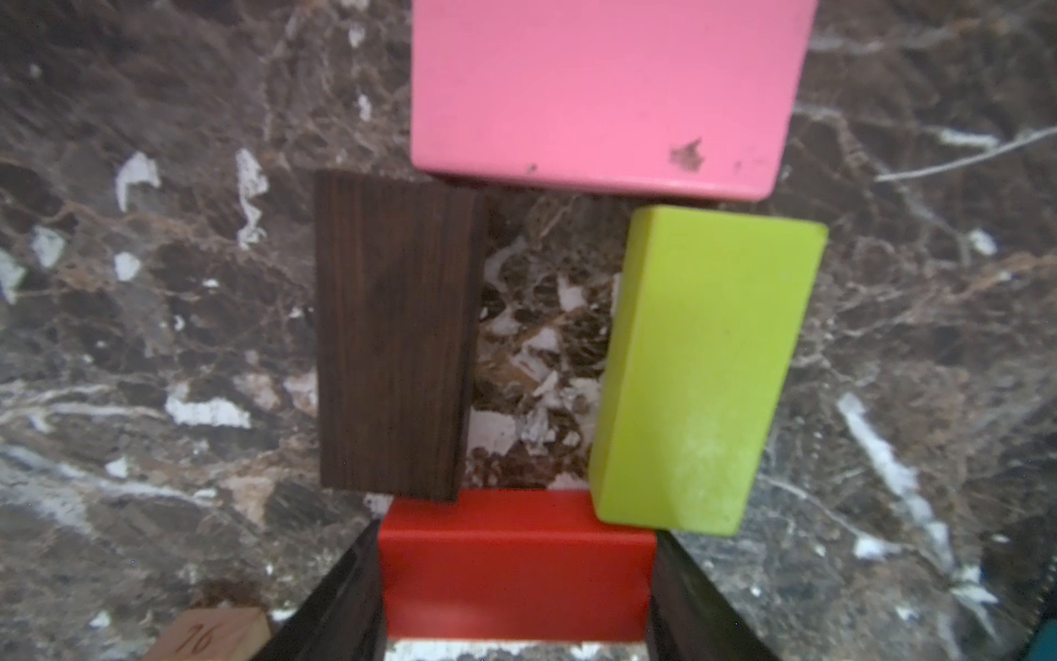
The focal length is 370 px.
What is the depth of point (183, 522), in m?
0.10
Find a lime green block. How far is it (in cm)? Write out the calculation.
Position in the image: (717, 281)
Opposite edges: (675, 529), (731, 213)
Span in the image = √((731 − 675)² + (529 − 213)²) = 321 px
Real span ≈ 6.0 cm
Depth = focal length × real span ÷ span in the image = 370 × 6.0 ÷ 321 = 6.9 cm
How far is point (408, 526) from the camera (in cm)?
7.9
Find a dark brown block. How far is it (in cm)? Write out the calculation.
Position in the image: (398, 232)
Opposite edges: (382, 492), (401, 182)
Span in the image = √((401 − 382)² + (492 − 182)²) = 311 px
Real span ≈ 5.8 cm
Depth = focal length × real span ÷ span in the image = 370 × 5.8 ÷ 311 = 6.9 cm
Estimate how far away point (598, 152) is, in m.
0.06
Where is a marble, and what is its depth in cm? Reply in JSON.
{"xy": [167, 508], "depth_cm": 9.9}
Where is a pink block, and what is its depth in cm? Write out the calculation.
Position in the image: (592, 95)
Opposite edges: (412, 99), (793, 99)
Span in the image = 793 − 412 = 381 px
Real span ≈ 6.0 cm
Depth = focal length × real span ÷ span in the image = 370 × 6.0 ÷ 381 = 5.8 cm
